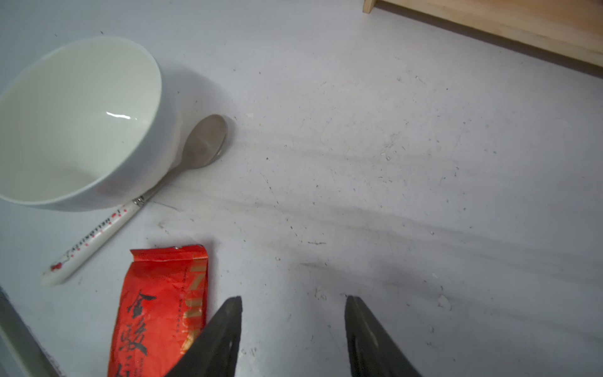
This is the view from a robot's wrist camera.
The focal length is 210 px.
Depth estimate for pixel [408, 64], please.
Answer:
About 0.204 metres from the camera.
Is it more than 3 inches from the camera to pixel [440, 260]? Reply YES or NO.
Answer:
YES
